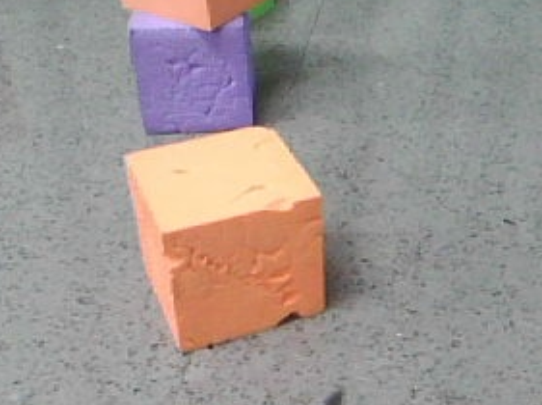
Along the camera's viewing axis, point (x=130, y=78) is 57 cm out.
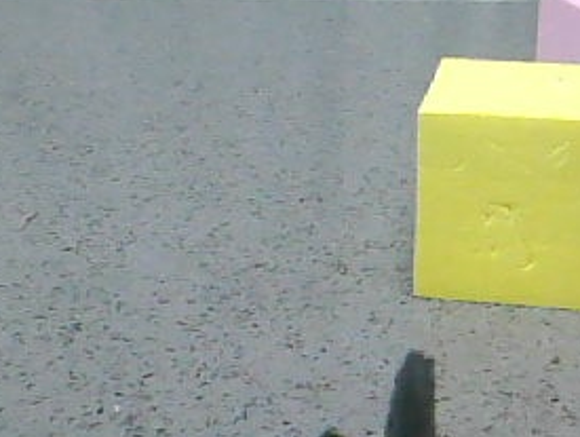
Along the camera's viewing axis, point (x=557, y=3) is 45 cm out.
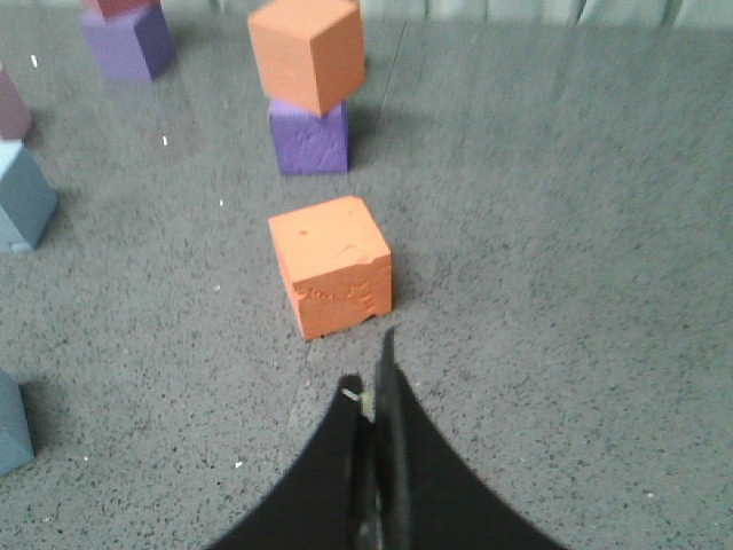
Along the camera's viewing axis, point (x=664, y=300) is 38 cm out.
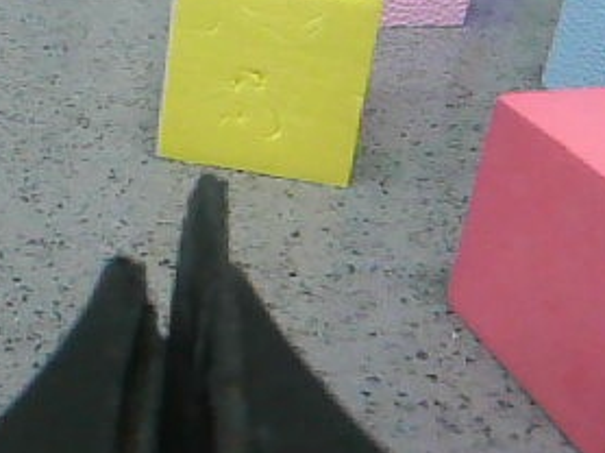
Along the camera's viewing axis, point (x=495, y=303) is 26 cm out.
